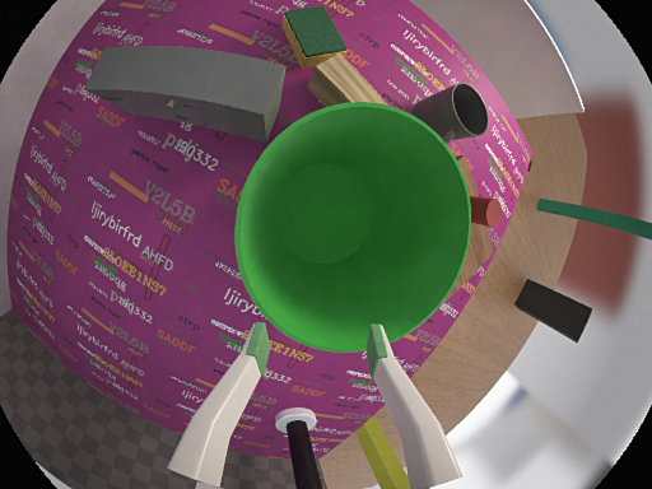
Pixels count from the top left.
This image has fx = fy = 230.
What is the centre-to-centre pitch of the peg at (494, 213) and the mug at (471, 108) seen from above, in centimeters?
Approximately 16.6 centimeters.
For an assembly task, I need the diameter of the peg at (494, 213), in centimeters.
Approximately 4.7 centimeters.
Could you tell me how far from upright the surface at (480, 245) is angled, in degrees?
Approximately 90°.
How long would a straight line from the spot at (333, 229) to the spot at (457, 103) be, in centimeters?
Approximately 28.4 centimeters.
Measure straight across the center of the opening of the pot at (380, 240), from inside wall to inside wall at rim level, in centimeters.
Approximately 18.7 centimeters.
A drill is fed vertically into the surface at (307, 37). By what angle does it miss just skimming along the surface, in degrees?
Approximately 89°.
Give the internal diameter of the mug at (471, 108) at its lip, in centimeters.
Approximately 7.4 centimeters.
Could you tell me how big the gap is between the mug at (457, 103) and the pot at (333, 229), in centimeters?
Approximately 7.4 centimeters.
